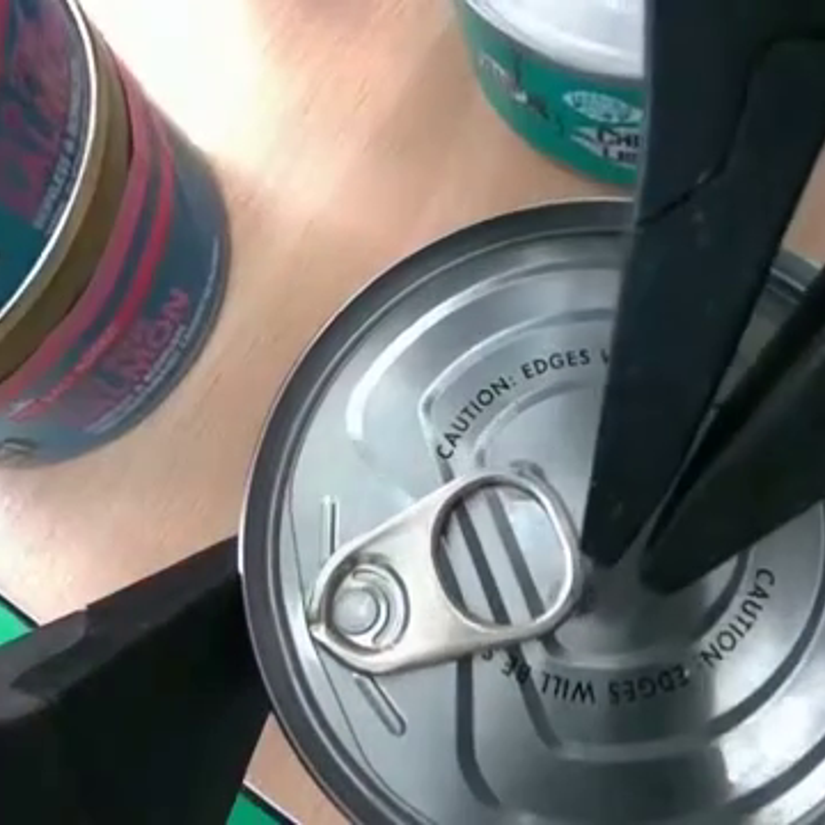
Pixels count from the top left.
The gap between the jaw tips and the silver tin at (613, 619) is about 0.03 m.
